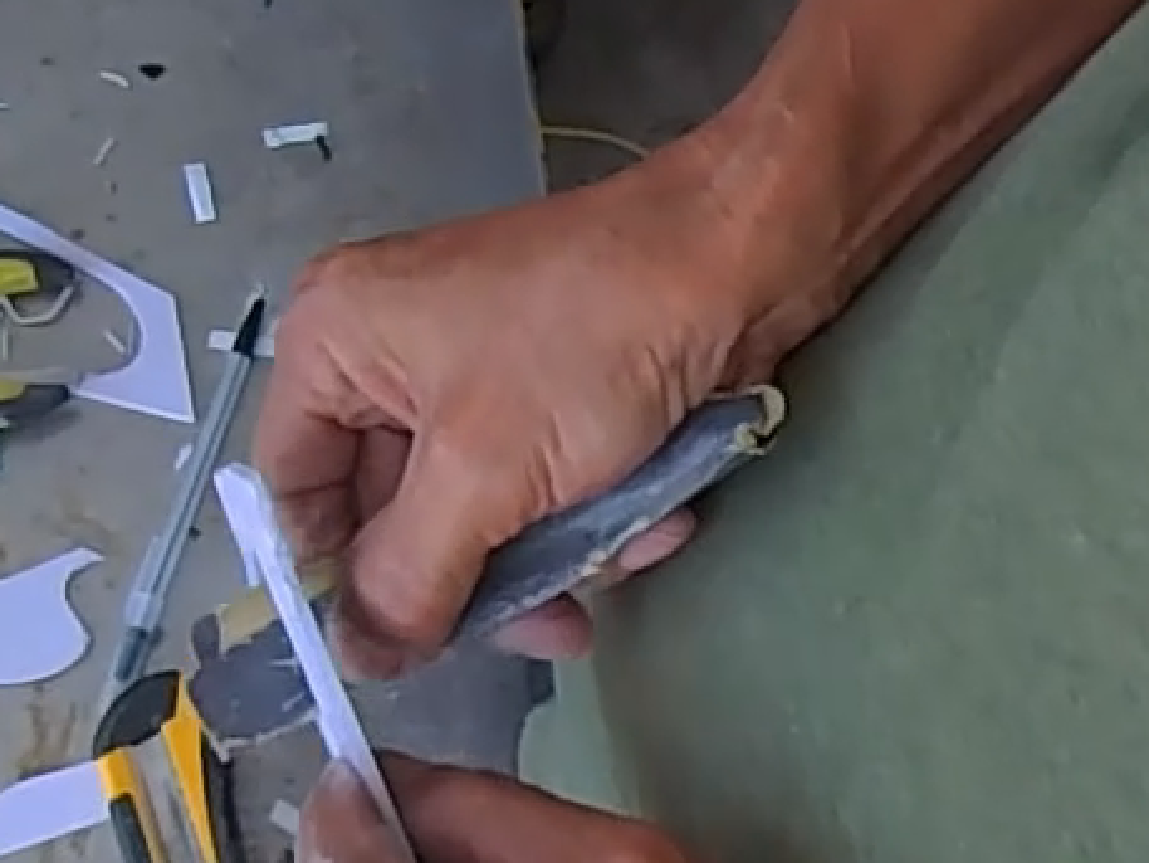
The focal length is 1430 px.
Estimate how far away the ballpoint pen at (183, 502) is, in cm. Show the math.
Edge pixels: (259, 291), (114, 698)
Real size parallel to the image plane ≈ 14.7 cm
Apparent size = √((259 - 114)² + (698 - 291)²) = 432 px
Distance = focal length · real size / apparent size = 1430 · 14.7 / 432 = 48.7 cm
